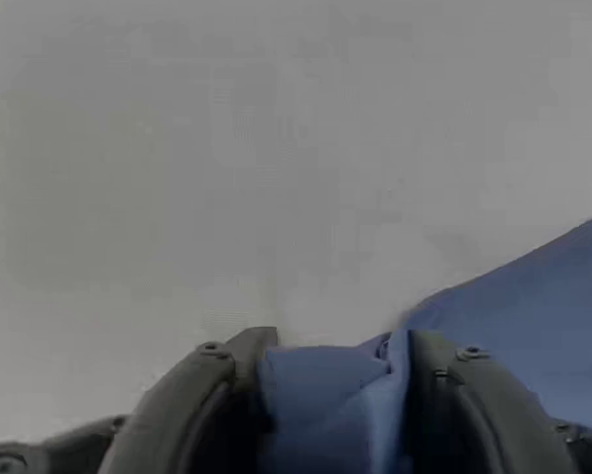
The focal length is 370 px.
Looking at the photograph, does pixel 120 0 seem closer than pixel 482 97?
No

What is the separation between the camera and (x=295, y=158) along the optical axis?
0.480 feet

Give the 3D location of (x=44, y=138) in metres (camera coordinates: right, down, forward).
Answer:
(-0.123, -0.042, 0.151)

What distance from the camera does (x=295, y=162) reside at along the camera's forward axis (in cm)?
14.5

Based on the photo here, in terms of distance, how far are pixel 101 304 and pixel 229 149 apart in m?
0.079

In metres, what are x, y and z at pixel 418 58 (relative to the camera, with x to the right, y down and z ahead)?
(0.063, -0.093, 0.170)

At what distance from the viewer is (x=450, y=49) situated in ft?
0.571

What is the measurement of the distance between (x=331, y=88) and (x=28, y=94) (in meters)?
0.167

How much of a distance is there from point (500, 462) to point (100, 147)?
17.6cm

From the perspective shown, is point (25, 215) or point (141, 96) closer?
point (25, 215)

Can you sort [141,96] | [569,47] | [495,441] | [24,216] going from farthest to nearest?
1. [569,47]
2. [141,96]
3. [24,216]
4. [495,441]

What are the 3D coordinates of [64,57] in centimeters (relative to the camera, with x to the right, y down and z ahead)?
(-13.8, -9.7, 17.2)

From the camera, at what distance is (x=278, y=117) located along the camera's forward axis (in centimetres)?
15.4

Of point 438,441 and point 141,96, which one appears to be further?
point 141,96

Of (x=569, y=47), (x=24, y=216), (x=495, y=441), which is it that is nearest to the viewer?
(x=495, y=441)

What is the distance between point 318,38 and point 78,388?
7.53 inches

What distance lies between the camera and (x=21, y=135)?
152mm

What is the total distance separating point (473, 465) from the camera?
64 mm

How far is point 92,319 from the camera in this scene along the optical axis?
12.3 cm

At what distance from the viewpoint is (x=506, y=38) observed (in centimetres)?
18.2

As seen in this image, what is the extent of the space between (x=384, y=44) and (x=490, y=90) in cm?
6.2

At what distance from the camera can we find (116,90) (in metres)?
0.161

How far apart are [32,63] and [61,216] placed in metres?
0.117
